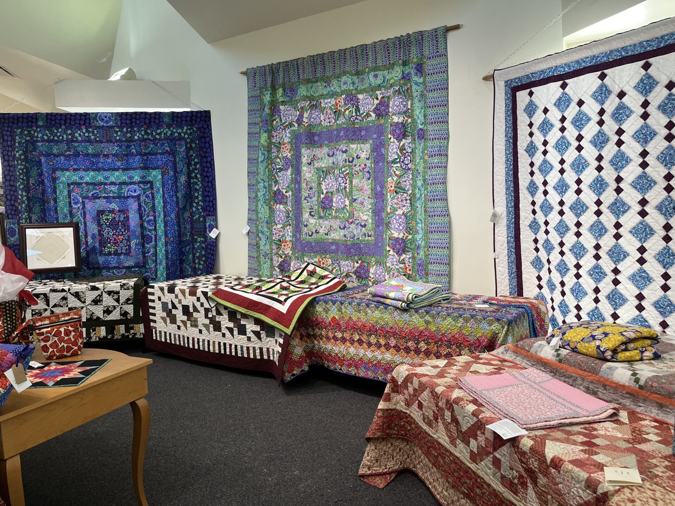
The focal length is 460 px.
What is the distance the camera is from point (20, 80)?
14.6 feet

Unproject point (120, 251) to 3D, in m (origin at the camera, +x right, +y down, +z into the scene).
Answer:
(-2.04, -0.02, 4.30)

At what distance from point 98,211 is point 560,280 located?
12.9 feet

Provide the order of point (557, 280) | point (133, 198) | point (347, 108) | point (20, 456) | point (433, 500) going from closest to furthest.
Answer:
1. point (433, 500)
2. point (20, 456)
3. point (557, 280)
4. point (347, 108)
5. point (133, 198)

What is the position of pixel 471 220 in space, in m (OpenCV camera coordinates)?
(0.93, -0.22, 3.19)

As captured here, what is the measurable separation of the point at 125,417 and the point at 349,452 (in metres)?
1.40

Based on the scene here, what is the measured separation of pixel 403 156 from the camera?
334 centimetres

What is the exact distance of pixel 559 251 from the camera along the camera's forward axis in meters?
2.76

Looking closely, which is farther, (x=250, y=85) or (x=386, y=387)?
(x=250, y=85)

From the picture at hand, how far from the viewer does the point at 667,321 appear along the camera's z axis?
2338 millimetres

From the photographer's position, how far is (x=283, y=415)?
8.70ft

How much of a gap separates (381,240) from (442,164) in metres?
0.71

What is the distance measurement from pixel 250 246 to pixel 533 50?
8.80 ft

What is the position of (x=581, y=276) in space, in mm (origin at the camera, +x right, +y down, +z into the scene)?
(1419, 138, 2668)

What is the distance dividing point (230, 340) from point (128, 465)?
132cm

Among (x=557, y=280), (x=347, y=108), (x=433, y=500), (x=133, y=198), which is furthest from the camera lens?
(x=133, y=198)

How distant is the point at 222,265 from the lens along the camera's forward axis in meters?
4.45

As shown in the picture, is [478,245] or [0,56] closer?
[478,245]

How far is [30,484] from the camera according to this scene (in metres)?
2.02

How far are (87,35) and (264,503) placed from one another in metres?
4.57

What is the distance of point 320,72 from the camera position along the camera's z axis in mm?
3637

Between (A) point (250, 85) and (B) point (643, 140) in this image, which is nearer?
(B) point (643, 140)

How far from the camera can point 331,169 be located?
3.66 metres
